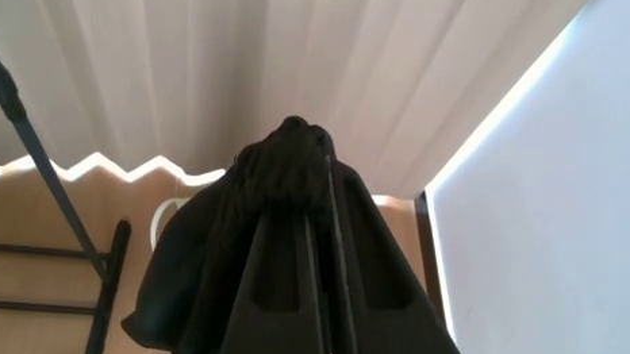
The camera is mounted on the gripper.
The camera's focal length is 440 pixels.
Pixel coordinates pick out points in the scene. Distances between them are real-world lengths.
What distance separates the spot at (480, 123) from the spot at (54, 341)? 126.3 cm.
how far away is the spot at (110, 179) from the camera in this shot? 138.1 cm.
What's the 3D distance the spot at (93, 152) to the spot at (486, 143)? 116.5 cm.
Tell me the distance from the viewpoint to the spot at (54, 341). 109.3 cm.
